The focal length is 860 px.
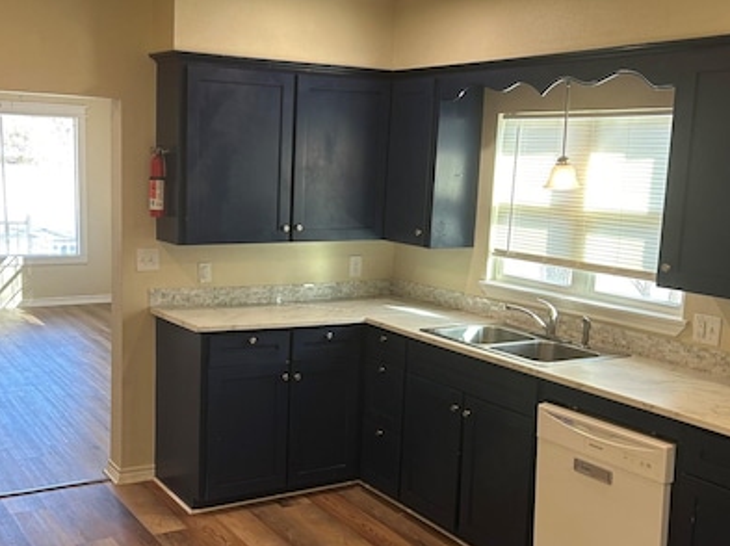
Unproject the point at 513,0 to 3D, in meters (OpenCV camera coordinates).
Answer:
(0.66, -1.23, 4.01)

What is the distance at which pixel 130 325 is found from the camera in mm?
4290

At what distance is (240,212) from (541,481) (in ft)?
6.25

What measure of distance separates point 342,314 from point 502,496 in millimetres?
1282

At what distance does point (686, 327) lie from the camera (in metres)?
3.56

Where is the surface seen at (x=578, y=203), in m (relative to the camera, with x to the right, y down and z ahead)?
(0.98, -0.32, 4.09)

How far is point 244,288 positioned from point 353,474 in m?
1.14

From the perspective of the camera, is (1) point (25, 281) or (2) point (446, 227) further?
(1) point (25, 281)

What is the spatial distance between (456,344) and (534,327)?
0.55 m

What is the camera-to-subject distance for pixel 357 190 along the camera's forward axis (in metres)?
4.62

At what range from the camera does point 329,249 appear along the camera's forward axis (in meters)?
4.87

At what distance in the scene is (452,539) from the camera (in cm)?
393

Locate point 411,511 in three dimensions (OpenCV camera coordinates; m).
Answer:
(0.22, 1.16, 4.19)

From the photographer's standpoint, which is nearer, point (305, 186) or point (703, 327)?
point (703, 327)

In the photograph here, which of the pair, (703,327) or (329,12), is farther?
(329,12)

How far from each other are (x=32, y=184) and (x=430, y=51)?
6.07 metres

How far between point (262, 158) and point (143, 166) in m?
0.60

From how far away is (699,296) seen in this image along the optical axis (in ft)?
11.4

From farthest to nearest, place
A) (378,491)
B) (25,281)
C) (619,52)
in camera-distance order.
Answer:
(25,281)
(378,491)
(619,52)

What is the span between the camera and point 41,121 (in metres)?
9.05

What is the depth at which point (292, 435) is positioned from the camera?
427 centimetres

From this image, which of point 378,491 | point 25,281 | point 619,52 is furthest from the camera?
point 25,281

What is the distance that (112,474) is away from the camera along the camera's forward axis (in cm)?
441
